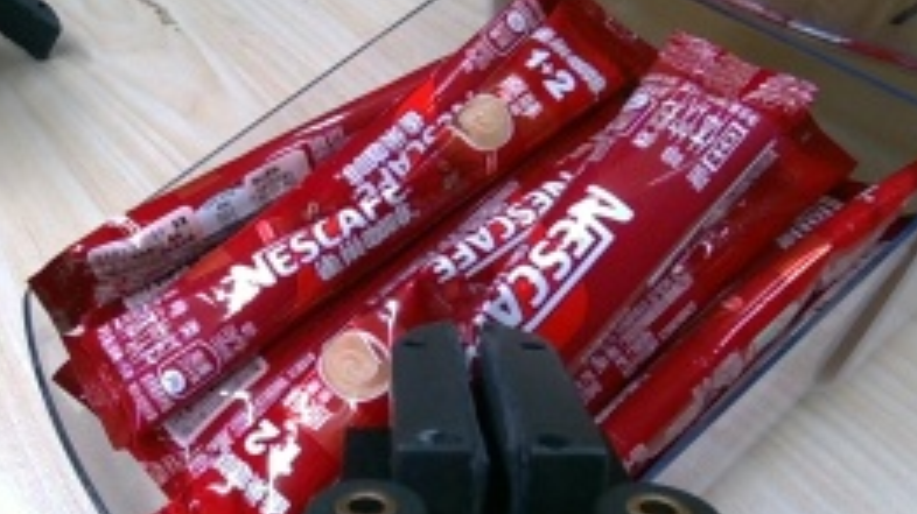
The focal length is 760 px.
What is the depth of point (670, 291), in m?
0.141
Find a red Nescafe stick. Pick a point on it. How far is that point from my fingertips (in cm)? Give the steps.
Where the fingertips would meet: pixel (450, 372), depth ≈ 11.2 cm
Red Nescafe stick: pixel (705, 361), depth ≈ 13.0 cm
Forward = object depth - fingertip depth = 13.0 - 11.2 = 1.8 cm
Right of the fingertips ≈ 4.5 cm
Down from the fingertips ≈ -0.1 cm
Distance = sqrt(forward^2 + right^2 + down^2) = sqrt(1.8^2 + 4.5^2 + (-0.1)^2) = 4.8 cm
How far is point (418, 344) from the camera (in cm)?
10.3
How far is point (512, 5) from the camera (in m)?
0.187
